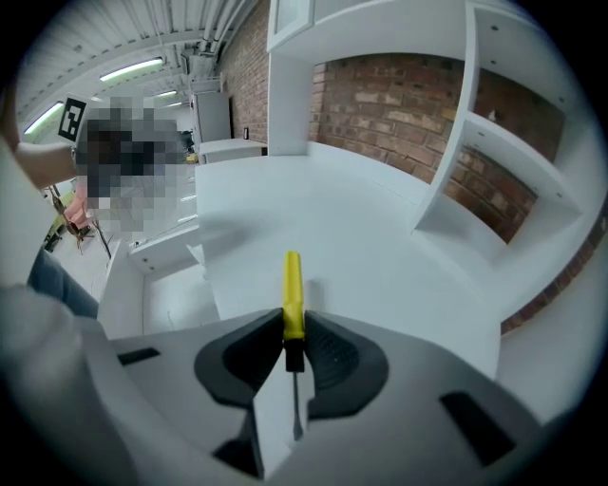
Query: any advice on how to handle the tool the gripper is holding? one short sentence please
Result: keep a firm grip on its handle and point the metal tip away from people.
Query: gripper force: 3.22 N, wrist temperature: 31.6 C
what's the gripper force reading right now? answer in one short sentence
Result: the gripper force is 3.22 N.
Query: distance between the point at [294, 174] and the screwdriver located at [294, 285]?
Result: 43.4 centimetres or so.
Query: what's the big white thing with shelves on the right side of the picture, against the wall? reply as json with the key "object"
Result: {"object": "desk hutch"}
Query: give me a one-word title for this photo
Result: workspace
